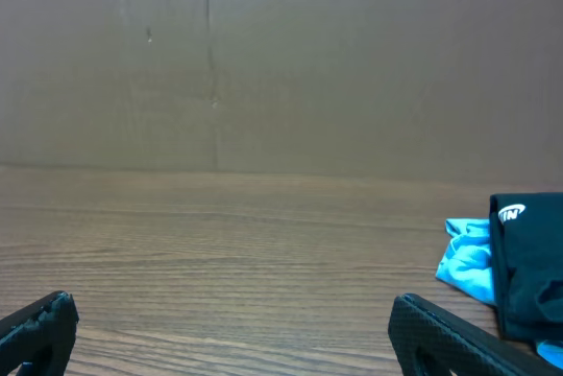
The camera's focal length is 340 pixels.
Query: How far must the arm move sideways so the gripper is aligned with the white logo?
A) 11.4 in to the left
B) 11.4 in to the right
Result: B)
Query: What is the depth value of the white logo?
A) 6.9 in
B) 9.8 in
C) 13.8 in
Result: C)
